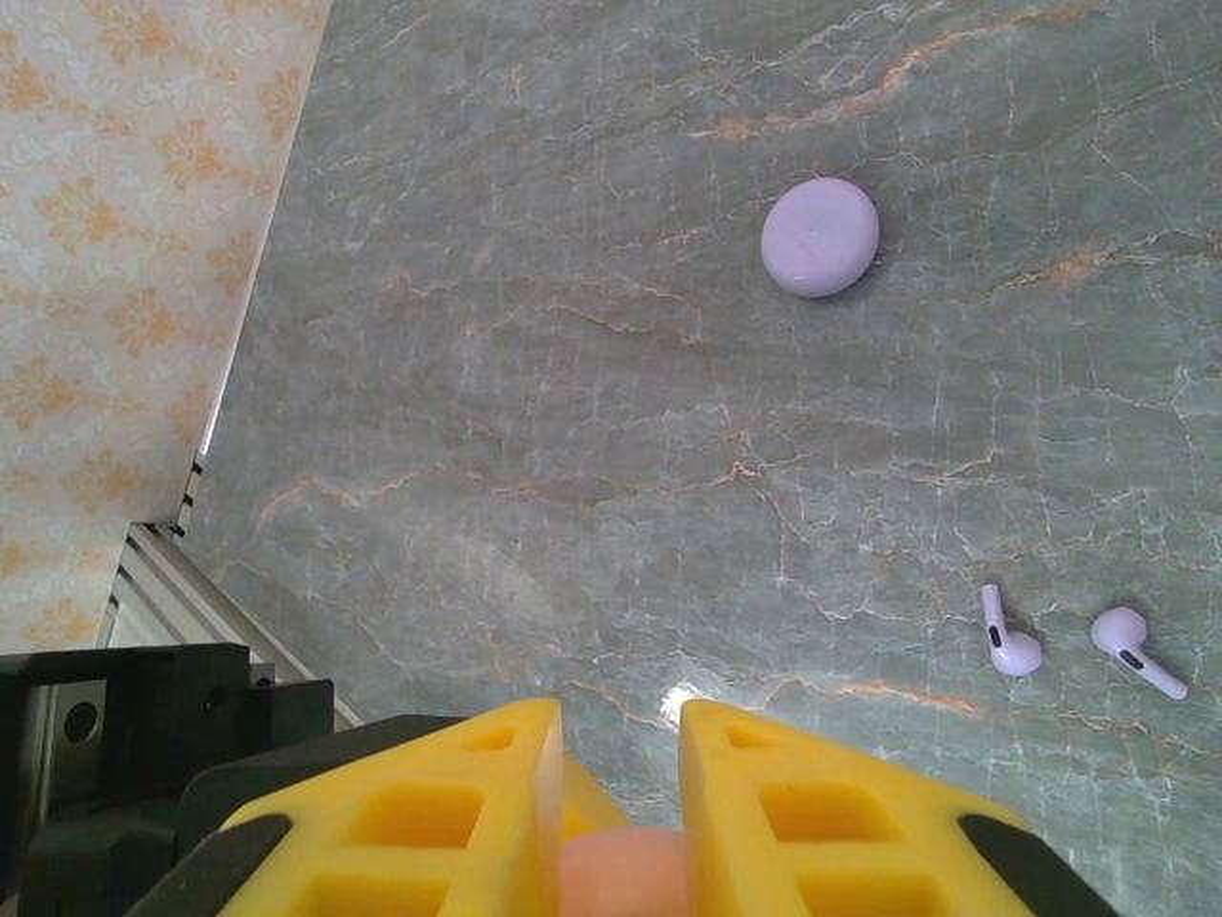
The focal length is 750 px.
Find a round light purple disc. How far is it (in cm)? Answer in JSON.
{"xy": [821, 230], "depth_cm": 30.6}
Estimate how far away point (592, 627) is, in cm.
37.8
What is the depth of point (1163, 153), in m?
0.260
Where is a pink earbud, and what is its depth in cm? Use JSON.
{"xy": [1016, 654], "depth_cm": 26.2}
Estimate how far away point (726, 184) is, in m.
0.356
